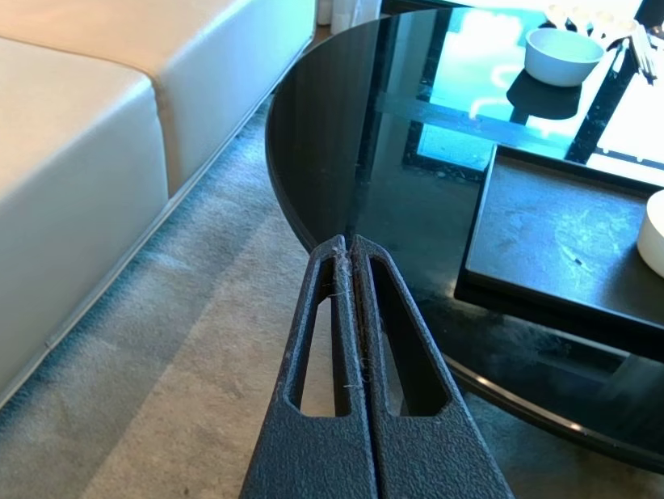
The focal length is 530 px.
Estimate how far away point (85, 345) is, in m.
0.970
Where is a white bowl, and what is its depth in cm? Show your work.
Position in the image: (563, 51)
Opposite edges: (526, 49), (594, 66)
Size in pixels = sqrt((594 - 526)**2 + (66 - 49)**2) = 70 px
True size ~ 10.2 cm
Depth = focal length * true size / size in pixels = 530 * 10.2 / 70 = 77.2 cm
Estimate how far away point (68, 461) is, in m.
0.823
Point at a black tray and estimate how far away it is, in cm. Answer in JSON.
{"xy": [556, 269], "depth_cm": 52.9}
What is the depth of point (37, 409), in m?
0.880
